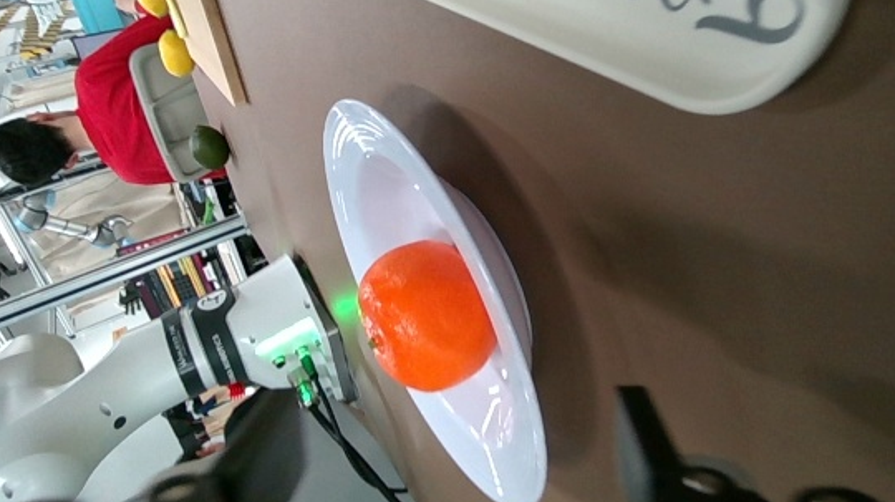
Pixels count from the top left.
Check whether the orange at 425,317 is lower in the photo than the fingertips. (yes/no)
No.
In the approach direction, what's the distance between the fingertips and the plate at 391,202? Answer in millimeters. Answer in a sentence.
In the pointing direction, the distance still to close between the jaws and the plate at 391,202 is 199 mm.
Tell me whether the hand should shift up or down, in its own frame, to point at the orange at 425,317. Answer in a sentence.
In gripper coordinates, the vertical direction toward the orange at 425,317 is down.
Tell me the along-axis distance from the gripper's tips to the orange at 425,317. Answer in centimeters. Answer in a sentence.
Along the tool axis, the orange at 425,317 sits beyond the tool tip by 12.4 cm.
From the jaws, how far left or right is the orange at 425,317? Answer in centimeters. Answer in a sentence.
In the left-right direction, the orange at 425,317 is displaced from the claw by 2.2 cm to the left.
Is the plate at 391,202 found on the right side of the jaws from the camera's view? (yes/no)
No.
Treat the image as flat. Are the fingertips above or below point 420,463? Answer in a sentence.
In the image, the fingertips are above point 420,463.
